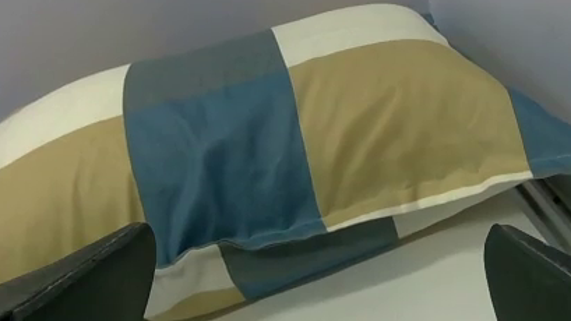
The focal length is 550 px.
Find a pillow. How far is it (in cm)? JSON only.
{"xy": [281, 152], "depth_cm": 48.4}
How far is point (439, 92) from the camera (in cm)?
48.6
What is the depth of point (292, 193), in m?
0.48
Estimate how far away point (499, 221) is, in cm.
55.2
